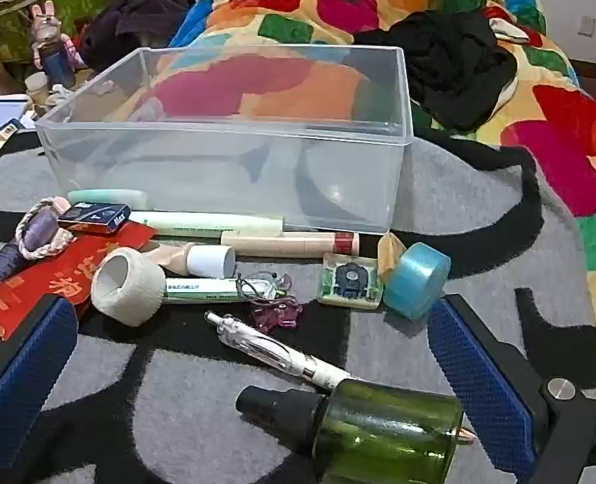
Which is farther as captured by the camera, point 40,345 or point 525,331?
point 525,331

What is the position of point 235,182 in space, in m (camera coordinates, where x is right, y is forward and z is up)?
(-0.038, 0.255, 0.036)

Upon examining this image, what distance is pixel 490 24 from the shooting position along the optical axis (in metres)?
0.698

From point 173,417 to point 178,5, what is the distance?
108.8 centimetres

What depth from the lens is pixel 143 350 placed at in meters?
0.207

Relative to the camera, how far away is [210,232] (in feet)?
0.862

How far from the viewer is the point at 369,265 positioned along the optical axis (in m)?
0.233

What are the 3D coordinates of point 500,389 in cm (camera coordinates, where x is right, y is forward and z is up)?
(4.3, 7.7, -3.2)

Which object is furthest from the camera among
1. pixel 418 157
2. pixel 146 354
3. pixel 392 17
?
pixel 392 17

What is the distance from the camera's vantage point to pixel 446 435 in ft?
0.439

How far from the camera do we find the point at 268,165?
241 millimetres

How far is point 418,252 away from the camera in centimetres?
21.0

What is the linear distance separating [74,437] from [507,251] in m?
0.268

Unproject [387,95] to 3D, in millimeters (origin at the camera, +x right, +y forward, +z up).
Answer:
(81, 348, 127)

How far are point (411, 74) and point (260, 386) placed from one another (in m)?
0.566

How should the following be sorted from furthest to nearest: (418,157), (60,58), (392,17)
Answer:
(60,58) > (392,17) > (418,157)

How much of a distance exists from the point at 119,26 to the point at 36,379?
3.419ft

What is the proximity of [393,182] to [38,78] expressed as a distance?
113.5cm

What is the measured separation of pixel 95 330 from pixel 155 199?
0.104 meters

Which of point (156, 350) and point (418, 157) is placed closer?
point (156, 350)

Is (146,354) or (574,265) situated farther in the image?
(574,265)

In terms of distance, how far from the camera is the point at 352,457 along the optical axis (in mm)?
141

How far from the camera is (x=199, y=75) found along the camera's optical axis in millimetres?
369
